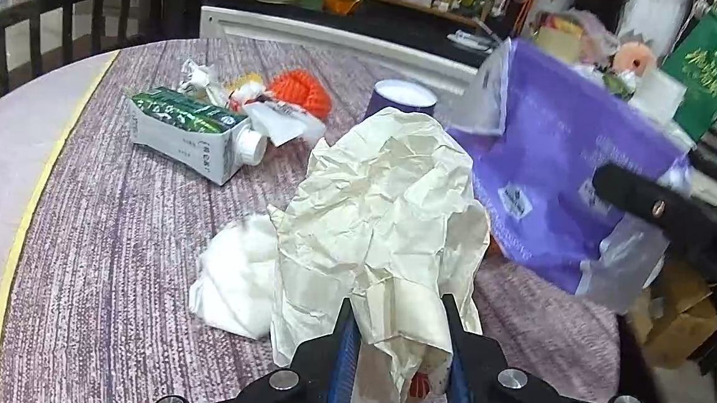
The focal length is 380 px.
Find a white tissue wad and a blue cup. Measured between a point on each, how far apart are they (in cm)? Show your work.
White tissue wad: pixel (385, 226), depth ≈ 12.1 cm
Blue cup: pixel (399, 94), depth ≈ 36.3 cm
Gap across the image ≈ 11.8 cm
Depth gap = 36.3 - 12.1 = 24.2 cm
Distance = √(gap across the image² + depth gap²) = √(11.8² + 24.2²) = 26.9 cm
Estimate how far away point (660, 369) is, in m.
1.11
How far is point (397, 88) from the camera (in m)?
0.38
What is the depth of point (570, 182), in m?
0.19
